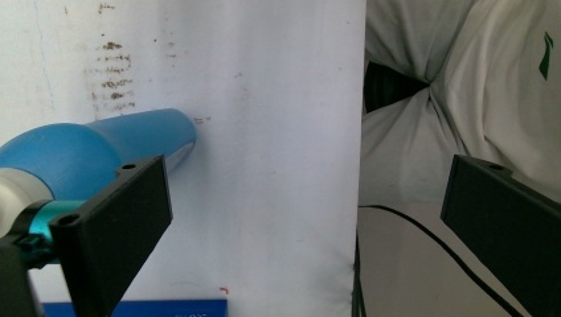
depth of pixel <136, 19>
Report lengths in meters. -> Its depth is about 0.261 m.
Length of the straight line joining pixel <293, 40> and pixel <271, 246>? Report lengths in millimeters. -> That's roughly 213 mm.
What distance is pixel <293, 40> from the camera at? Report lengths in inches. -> About 10.7 in.
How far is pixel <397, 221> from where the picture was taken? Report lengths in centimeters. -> Looks like 102.1 cm.
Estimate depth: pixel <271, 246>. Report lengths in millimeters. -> Maybe 311 mm.
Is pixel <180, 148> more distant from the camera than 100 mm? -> yes
